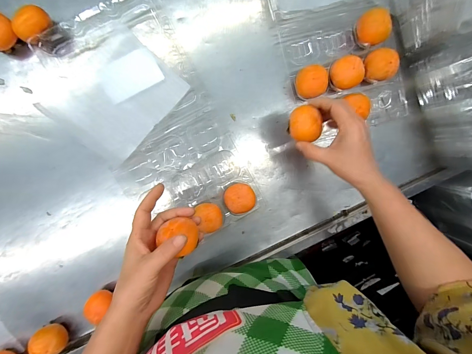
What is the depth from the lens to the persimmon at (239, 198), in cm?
44.7
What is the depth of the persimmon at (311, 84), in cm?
44.1
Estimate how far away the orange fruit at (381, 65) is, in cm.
43.9
